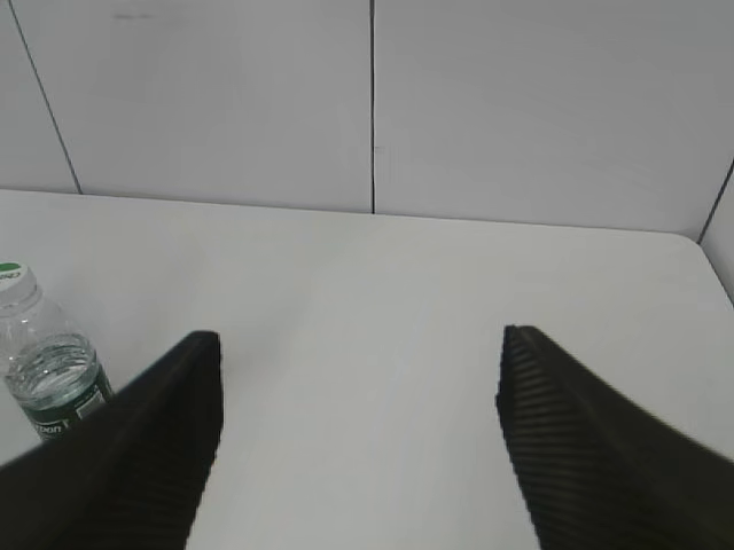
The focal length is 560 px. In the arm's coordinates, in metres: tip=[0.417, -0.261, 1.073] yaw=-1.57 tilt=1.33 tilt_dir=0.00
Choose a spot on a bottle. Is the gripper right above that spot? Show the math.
Bottle: at (54, 377)
Spot straight below the gripper: below the picture
Error right in the picture ≈ -0.204 m
Error up in the picture ≈ 0.178 m
Picture right, in the arm's axes = (cos(yaw), sin(yaw)) = (cos(-1.57), sin(-1.57)) = (0.001, -1.000)
Picture up, in the arm's axes = (-sin(yaw), cos(yaw)) = (1.000, 0.001)
Move = error right × picture right + error up × picture up = -0.204 × (0.001, -1.000) + 0.178 × (1.000, 0.001) = (0.178, 0.204) m
New position = tip + move = (0.417, -0.261) + (0.178, 0.204) = (0.595, -0.057) m
Distance to move = √(0.178² + 0.204²) = 0.271 m
Lined up (within 0.02 m)? 0.271 ≥ 0.02, so no
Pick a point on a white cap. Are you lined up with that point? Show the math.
White cap: at (18, 283)
Spot straight below the gripper: below the picture
Error right in the picture ≈ -0.209 m
Error up in the picture ≈ 0.192 m
Picture right, in the arm's axes = (cos(yaw), sin(yaw)) = (cos(-1.57), sin(-1.57)) = (0.001, -1.000)
Picture up, in the arm's axes = (-sin(yaw), cos(yaw)) = (1.000, 0.001)
Move = error right × picture right + error up × picture up = -0.209 × (0.001, -1.000) + 0.192 × (1.000, 0.001) = (0.192, 0.209) m
New position = tip + move = (0.417, -0.261) + (0.192, 0.209) = (0.609, -0.052) m
Distance to move = √(0.192² + 0.209²) = 0.284 m
Lined up (within 0.02 m)? 0.284 ≥ 0.02, so no
